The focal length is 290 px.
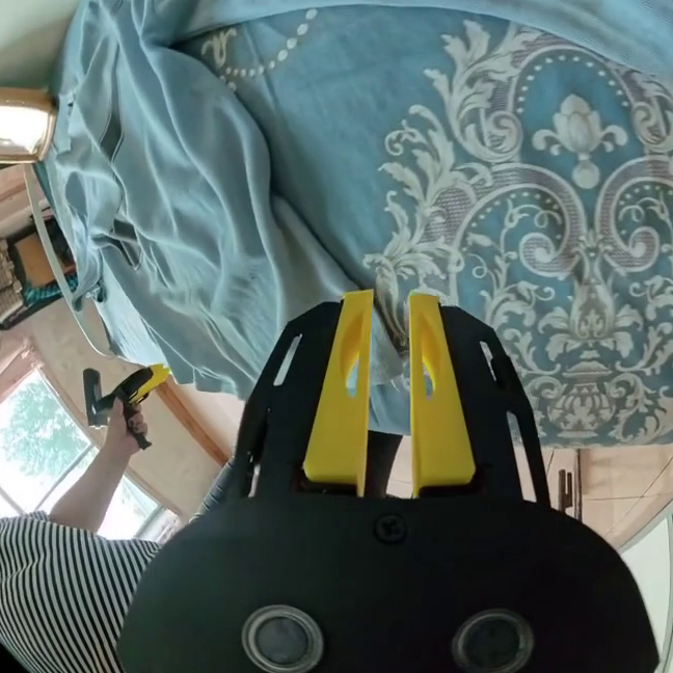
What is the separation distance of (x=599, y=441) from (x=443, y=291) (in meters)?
0.286

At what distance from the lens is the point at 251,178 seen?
0.884ft

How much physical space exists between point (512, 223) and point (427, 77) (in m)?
0.136

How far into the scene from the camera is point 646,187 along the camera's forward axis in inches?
4.49

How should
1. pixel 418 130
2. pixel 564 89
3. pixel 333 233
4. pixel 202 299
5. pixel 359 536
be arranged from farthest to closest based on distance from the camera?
pixel 202 299 > pixel 333 233 > pixel 418 130 > pixel 564 89 > pixel 359 536

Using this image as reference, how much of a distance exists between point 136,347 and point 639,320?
1260mm

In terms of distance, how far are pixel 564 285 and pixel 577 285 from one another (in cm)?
1.3

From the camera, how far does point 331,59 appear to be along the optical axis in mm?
180

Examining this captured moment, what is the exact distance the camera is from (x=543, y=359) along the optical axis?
24.3cm

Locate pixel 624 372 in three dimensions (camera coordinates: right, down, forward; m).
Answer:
(0.288, 0.047, 0.201)

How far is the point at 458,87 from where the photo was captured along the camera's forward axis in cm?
15.1

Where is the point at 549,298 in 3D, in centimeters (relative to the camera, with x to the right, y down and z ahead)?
(18.6, -3.0, 20.9)

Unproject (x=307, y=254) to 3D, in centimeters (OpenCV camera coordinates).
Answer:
(-3.1, -8.4, 29.8)

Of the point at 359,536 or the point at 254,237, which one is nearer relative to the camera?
the point at 359,536

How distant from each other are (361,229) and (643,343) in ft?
0.995

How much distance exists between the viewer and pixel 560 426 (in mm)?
273

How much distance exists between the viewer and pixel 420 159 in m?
0.201

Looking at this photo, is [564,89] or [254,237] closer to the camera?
[564,89]

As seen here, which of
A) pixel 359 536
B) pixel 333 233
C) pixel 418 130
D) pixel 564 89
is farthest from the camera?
pixel 333 233

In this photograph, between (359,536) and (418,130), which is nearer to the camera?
(359,536)

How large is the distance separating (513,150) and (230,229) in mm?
311

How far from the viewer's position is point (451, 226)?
0.221 m

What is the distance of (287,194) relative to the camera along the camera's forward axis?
286 millimetres
